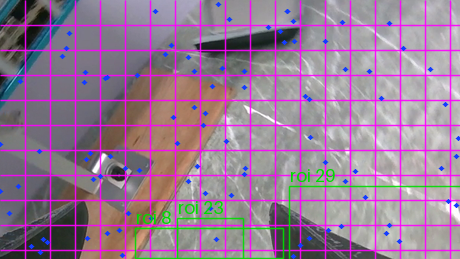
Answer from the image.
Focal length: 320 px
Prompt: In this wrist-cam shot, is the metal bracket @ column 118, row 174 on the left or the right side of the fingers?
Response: left

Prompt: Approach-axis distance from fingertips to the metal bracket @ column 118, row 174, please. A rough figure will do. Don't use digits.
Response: twenty-four centimetres

